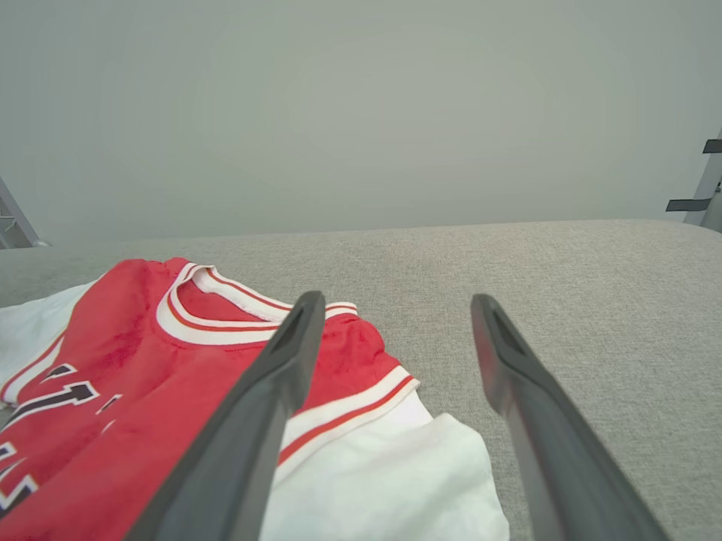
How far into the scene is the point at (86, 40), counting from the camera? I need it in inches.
The depth is 20.4in.
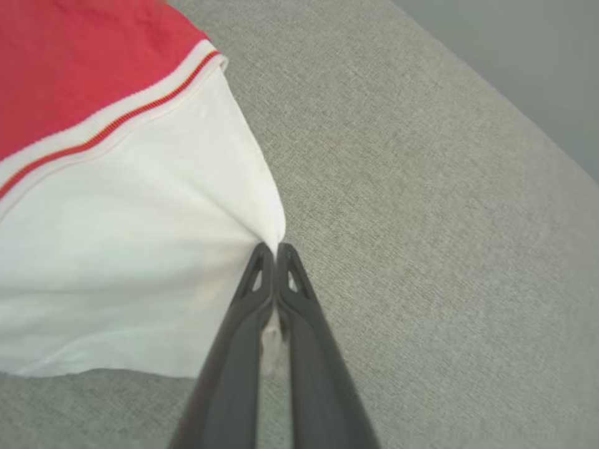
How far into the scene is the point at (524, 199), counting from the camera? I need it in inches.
The depth is 9.1in.
